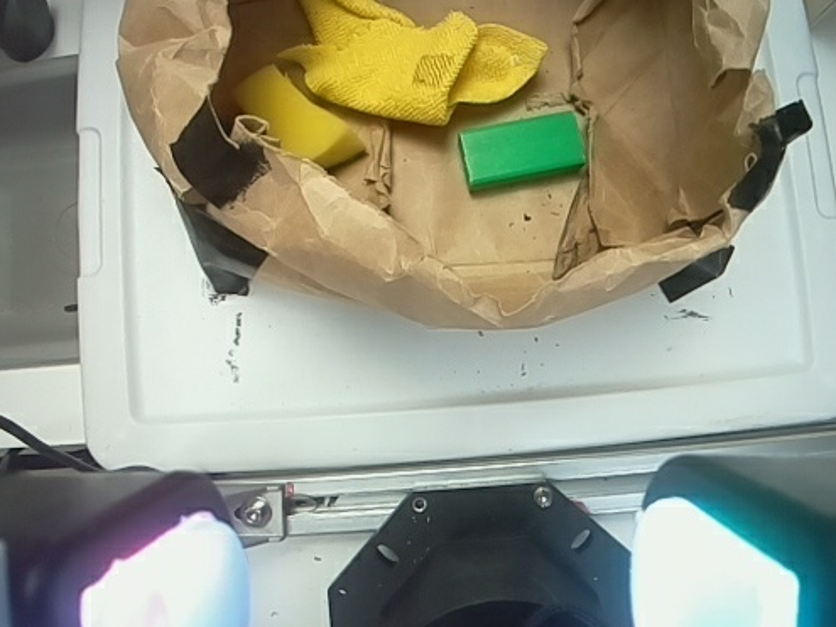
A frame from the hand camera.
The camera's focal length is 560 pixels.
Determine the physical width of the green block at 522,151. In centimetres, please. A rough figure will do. Approximately 3 centimetres.
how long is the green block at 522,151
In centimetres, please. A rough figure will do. Looks like 6 centimetres.
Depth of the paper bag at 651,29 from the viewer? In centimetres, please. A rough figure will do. Looks like 30 centimetres.
